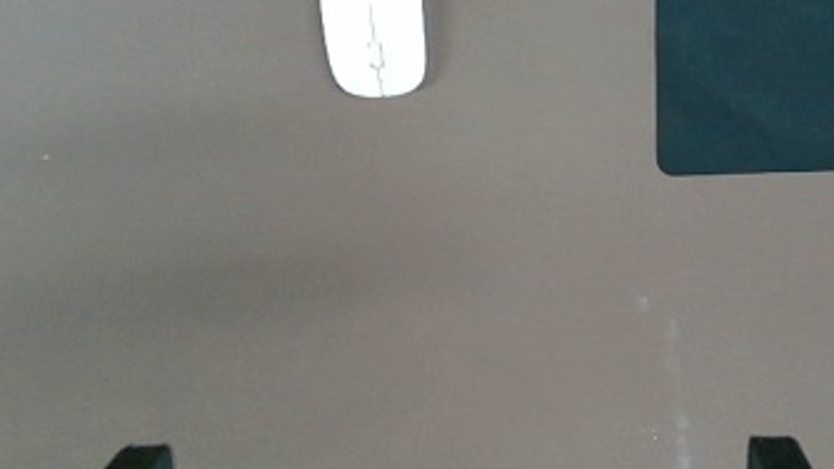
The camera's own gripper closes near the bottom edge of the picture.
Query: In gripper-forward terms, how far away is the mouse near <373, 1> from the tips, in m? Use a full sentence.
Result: To be level with the mouse near <373, 1>, the gripper must still advance 0.411 meters.
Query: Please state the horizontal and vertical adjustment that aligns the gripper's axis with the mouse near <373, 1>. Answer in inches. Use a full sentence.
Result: In the tool frame, pointing the fingers straight at the mouse near <373, 1> calls for a shift of 3.2 inches left and 3.2 inches up.
